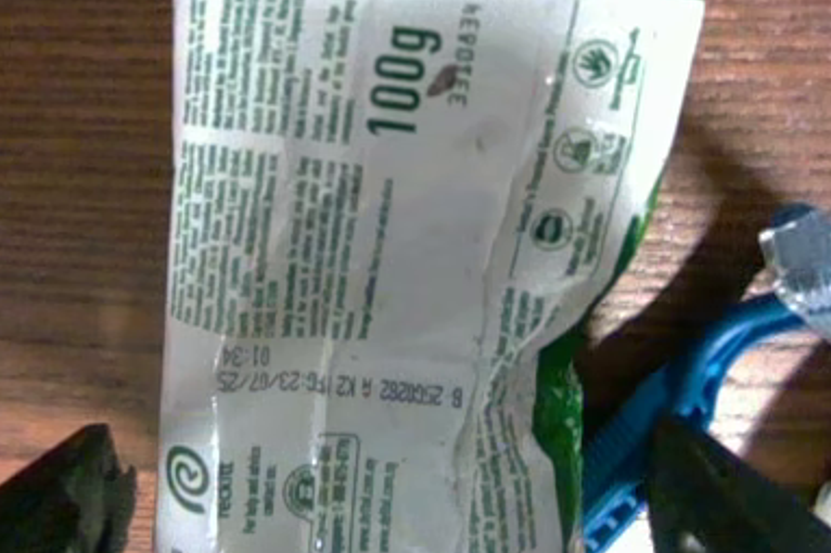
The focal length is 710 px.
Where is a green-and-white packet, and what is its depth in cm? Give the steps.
Pixel: (402, 252)
Edges: (168, 267), (614, 283)
Apparent span = √((614 - 168)² + (283 - 267)²) = 446 px
True span ≈ 5.0 cm
Distance = focal length · true span / apparent span = 710 · 5.0 / 446 = 8.0 cm
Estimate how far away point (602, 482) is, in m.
0.10
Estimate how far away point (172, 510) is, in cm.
8.3
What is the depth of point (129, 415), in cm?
11.2
